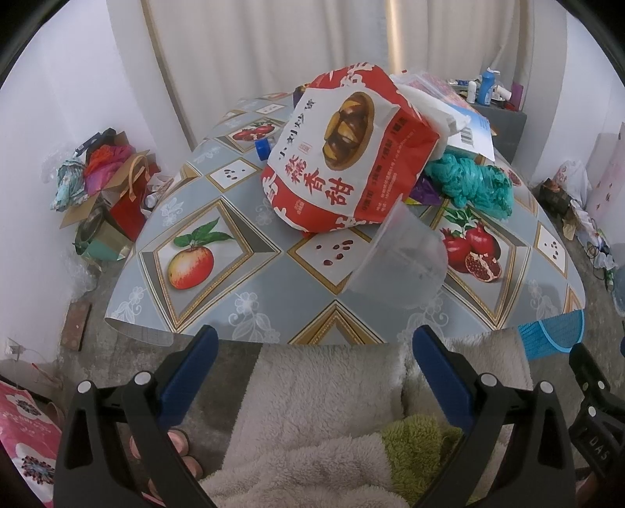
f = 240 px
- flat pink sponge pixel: Flat pink sponge not found
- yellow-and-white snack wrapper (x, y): Yellow-and-white snack wrapper not found
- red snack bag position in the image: 344,152
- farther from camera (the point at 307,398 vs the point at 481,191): point at 481,191
